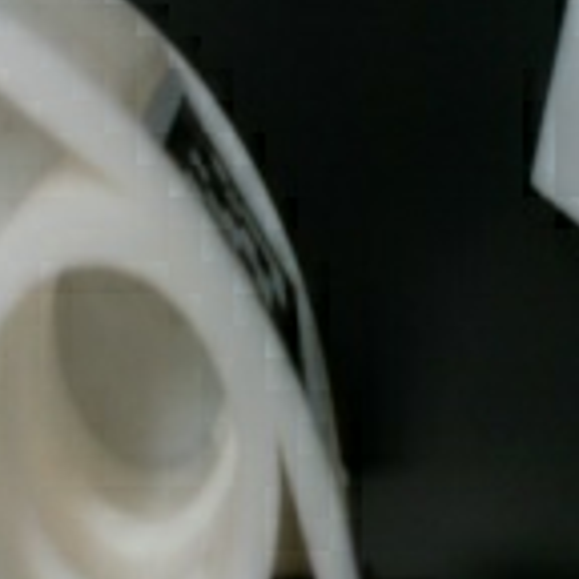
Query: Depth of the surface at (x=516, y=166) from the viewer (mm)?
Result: about 89 mm
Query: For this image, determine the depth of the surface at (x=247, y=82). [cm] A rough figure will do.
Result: about 8 cm
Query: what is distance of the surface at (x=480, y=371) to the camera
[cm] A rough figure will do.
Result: about 9 cm
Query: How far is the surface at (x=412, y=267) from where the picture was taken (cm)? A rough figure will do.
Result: about 9 cm
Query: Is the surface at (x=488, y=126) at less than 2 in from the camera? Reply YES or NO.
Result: NO
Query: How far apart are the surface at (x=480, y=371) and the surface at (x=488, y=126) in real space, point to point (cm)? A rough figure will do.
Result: about 2 cm
